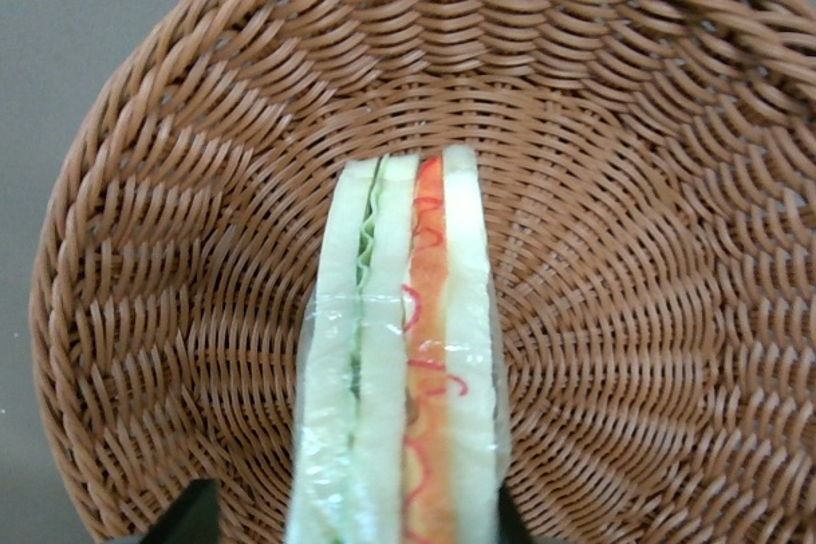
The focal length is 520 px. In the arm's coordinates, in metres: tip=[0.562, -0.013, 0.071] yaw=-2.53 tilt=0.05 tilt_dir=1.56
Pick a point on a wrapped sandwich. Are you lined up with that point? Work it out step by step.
Wrapped sandwich: pixel (401, 362)
Going straight down, the gripper lands at: (352, 494)
Error right in the image: about 0.016 m
Error up in the image: about 0.049 m
Image right, in the arm's axes = (cos(yaw), sin(yaw)) = (cos(-2.53), sin(-2.53)) = (-0.819, -0.574)
Image up, in the arm's axes = (-sin(yaw), cos(yaw)) = (0.574, -0.819)
Move = error right * image right + error up * image up = 0.016 * (-0.819, -0.574) + 0.049 * (0.574, -0.819) = (0.015, -0.049) m
Goal = tip + move = (0.562, -0.013) + (0.015, -0.049) = (0.577, -0.062) m
Distance to move = sqrt(0.015^2 + (-0.049)^2) = 0.051 m
Lined up (within 0.02 m)? 0.051 >= 0.02, so no
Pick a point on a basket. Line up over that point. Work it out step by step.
Basket: pixel (146, 268)
Going straight down, the gripper lands at: (352, 494)
Error right in the image: about -0.077 m
Error up in the image: about 0.069 m
Image right, in the arm's axes = (cos(yaw), sin(yaw)) = (cos(-2.53), sin(-2.53)) = (-0.819, -0.574)
Image up, in the arm's axes = (-sin(yaw), cos(yaw)) = (0.574, -0.819)
Move = error right * image right + error up * image up = -0.077 * (-0.819, -0.574) + 0.069 * (0.574, -0.819) = (0.103, -0.012) m
Goal = tip + move = (0.562, -0.013) + (0.103, -0.012) = (0.665, -0.025) m
Distance to move = sqrt(0.103^2 + (-0.012)^2) = 0.104 m
Lined up before the move (within 0.02 m)? 0.104 >= 0.02, so no
